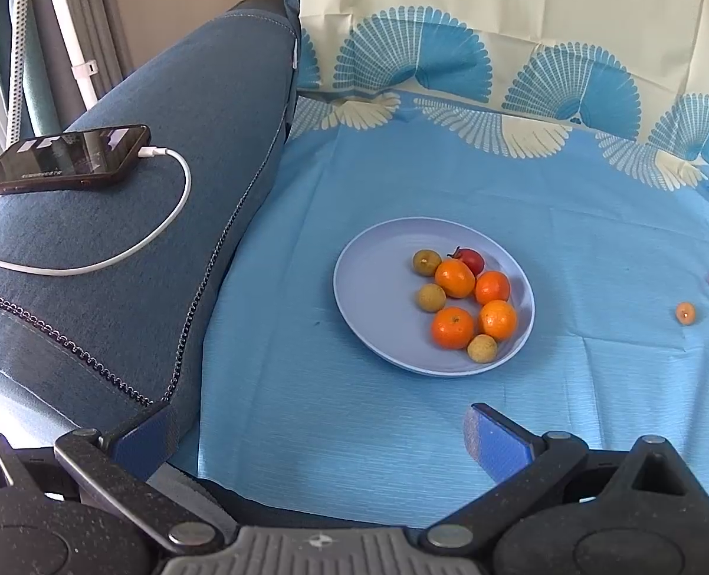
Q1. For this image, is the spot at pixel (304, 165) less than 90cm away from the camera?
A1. yes

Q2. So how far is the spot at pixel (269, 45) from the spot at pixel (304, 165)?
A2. 20.8cm

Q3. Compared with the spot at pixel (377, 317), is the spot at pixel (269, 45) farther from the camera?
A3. yes

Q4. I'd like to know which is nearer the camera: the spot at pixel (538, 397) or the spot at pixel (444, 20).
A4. the spot at pixel (538, 397)

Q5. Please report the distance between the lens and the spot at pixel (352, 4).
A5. 59.0cm

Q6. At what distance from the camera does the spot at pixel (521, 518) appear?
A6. 6.6cm

